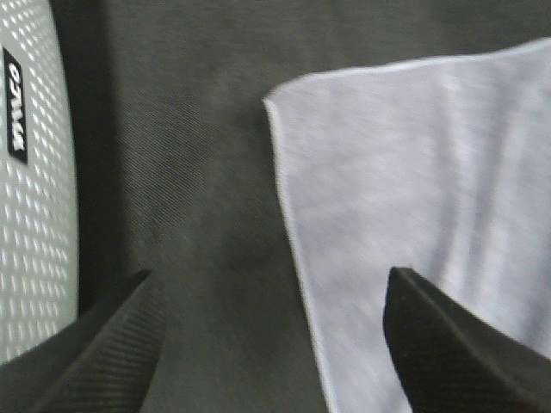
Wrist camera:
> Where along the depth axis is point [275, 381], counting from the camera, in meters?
Looks like 0.276 meters.
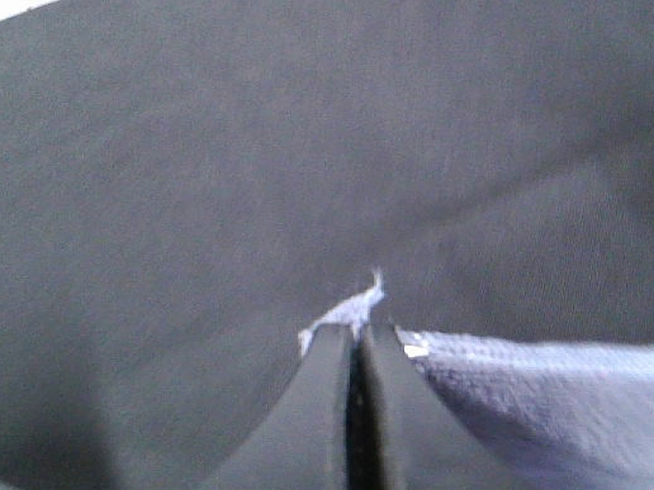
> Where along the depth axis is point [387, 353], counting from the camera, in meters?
Looks like 0.102 meters.
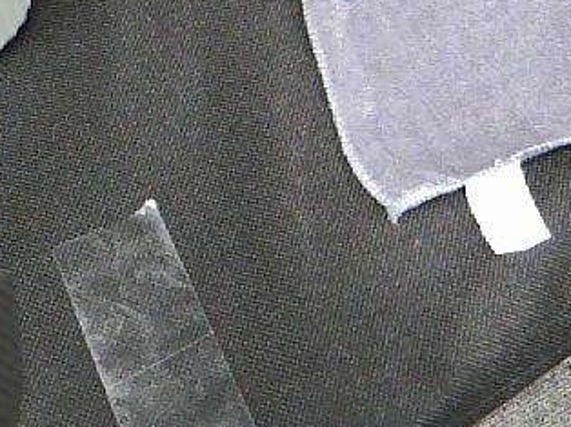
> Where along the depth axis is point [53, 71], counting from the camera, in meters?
Looks like 0.399 meters.
